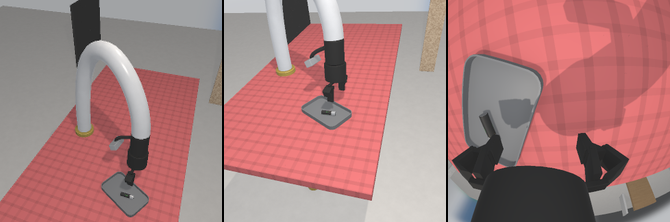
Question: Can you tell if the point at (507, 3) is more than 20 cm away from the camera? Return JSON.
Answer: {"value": false}

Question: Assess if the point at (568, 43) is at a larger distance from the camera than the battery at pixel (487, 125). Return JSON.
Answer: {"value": false}

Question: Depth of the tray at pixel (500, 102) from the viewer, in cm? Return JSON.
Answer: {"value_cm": 14}

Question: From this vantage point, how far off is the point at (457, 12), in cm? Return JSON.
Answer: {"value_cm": 8}

